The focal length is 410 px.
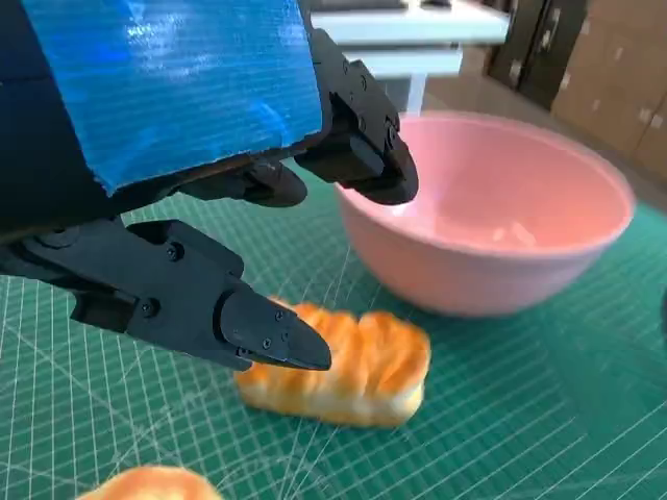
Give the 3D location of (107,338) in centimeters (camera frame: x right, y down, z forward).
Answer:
(-14.9, 5.7, 26.9)

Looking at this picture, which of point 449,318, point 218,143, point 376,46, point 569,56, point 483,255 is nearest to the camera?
point 218,143

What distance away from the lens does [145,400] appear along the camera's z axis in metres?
0.236

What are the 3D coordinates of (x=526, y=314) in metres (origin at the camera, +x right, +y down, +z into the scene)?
(0.146, 0.046, 0.306)

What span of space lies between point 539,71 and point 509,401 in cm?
300.1

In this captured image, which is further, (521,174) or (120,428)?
(521,174)

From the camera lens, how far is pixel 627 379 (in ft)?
0.863

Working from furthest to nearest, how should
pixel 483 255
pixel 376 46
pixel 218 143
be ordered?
pixel 376 46, pixel 483 255, pixel 218 143

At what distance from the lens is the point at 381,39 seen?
895 millimetres

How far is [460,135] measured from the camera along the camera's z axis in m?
0.353

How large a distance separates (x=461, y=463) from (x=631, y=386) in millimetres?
132

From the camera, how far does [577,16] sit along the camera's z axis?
2.337 meters

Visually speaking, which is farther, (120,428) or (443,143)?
(443,143)

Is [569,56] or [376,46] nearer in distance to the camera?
[376,46]

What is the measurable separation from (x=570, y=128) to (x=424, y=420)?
2.725 m

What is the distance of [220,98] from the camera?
0.200 ft

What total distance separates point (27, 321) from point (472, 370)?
11.85 inches

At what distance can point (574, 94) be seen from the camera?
239.1cm

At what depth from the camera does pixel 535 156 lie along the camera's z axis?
0.330m

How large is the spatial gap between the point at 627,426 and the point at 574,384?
33 millimetres

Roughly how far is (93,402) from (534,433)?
25.4 centimetres

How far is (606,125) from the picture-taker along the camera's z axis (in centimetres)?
221.1

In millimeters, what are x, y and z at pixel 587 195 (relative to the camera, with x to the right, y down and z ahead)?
(182, -41, 290)
